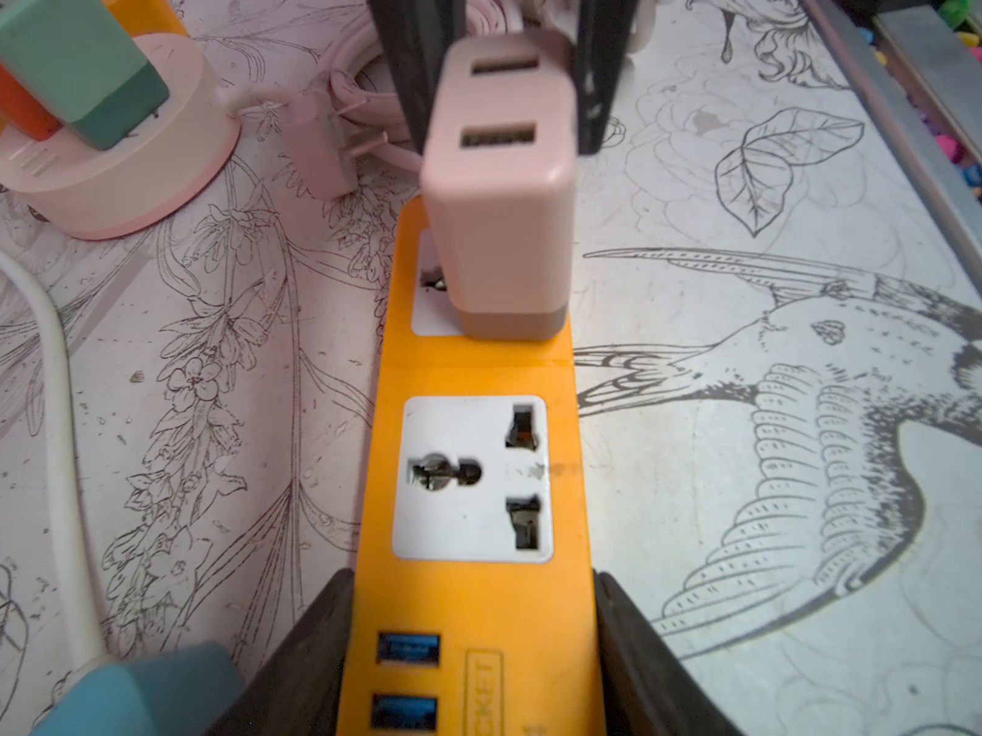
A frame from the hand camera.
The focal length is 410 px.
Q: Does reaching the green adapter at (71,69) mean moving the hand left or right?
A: left
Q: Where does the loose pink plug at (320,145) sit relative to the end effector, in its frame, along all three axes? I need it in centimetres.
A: 5.9cm to the left; 8.5cm up; 11.4cm forward
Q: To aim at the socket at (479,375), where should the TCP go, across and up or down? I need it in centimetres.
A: 0.1cm to the right; 4.1cm up
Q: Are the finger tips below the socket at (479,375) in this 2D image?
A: yes
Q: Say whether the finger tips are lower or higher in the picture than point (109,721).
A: higher
